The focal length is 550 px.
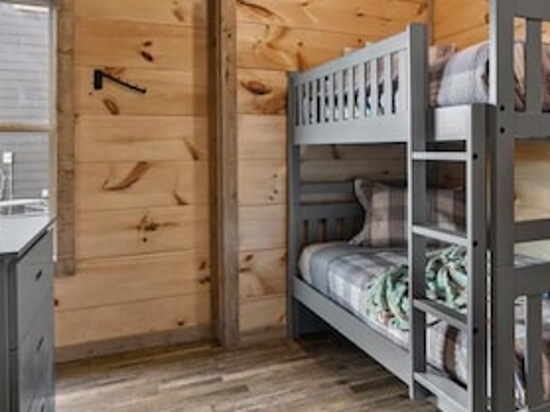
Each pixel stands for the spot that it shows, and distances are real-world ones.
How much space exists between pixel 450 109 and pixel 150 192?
1.87 metres

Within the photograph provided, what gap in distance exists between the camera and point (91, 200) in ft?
9.75

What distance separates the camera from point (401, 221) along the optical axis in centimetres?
286

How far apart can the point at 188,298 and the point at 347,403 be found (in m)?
1.15

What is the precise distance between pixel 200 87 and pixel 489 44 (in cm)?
194

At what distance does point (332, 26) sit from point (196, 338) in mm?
1878

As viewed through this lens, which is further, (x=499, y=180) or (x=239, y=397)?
(x=239, y=397)

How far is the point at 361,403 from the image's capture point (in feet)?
7.54

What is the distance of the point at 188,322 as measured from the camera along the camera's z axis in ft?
10.3

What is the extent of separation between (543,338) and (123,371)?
2.02 meters

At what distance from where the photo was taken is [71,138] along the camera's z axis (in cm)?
291

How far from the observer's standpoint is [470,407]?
143 centimetres

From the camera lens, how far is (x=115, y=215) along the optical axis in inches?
118

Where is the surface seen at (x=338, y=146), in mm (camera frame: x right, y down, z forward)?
(383, -347, 3153)

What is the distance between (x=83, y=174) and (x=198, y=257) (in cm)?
70

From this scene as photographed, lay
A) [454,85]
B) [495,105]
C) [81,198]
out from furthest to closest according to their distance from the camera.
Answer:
[81,198], [454,85], [495,105]

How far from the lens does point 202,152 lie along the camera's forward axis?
310 centimetres

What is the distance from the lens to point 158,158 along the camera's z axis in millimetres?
3035

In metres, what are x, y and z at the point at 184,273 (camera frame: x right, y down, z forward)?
(-0.44, 0.34, 3.12)

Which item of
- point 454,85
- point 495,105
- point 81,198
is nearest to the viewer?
point 495,105

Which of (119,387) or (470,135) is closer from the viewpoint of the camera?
(470,135)

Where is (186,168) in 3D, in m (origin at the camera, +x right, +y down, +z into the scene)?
(-0.44, -0.21, 3.08)
